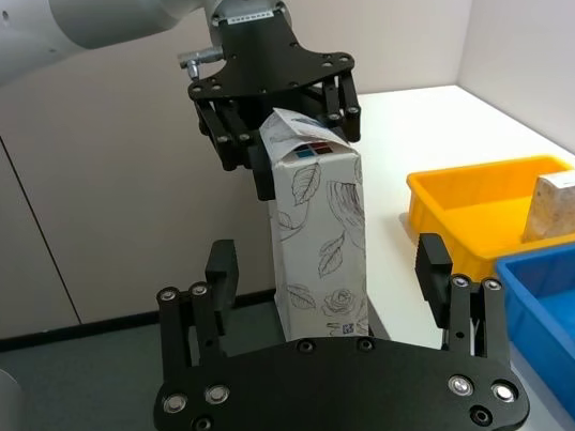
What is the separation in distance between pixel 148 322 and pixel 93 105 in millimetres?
707

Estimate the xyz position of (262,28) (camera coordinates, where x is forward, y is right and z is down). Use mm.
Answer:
(272, -16, -123)

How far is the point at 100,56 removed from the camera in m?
0.883

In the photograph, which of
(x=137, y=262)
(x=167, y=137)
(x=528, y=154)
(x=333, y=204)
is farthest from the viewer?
(x=137, y=262)

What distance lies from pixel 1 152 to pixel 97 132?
0.215 m

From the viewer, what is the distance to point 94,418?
3.669ft

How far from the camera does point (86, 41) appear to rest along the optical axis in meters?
0.433

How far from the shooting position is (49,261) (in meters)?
1.168

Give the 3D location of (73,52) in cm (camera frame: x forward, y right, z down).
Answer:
(45.5, -22.9, -17.5)

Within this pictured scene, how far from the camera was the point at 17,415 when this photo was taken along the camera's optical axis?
417 mm

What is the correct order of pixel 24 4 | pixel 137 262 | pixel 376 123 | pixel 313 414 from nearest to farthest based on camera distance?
pixel 313 414 < pixel 24 4 < pixel 376 123 < pixel 137 262

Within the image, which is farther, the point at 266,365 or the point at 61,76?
the point at 61,76

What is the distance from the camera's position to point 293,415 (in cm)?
10.7

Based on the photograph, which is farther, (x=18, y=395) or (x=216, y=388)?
(x=18, y=395)

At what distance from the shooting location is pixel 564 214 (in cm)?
48.7

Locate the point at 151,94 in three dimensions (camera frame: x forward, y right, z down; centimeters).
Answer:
(94.5, -30.2, -27.0)

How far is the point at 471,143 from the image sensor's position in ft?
2.583

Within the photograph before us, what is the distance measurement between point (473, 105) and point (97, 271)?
1071 mm

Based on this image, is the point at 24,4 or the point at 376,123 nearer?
the point at 24,4

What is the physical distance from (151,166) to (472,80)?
810 millimetres

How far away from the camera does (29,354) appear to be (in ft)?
4.308

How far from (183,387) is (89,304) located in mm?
1311

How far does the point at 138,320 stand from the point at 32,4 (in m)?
1.087
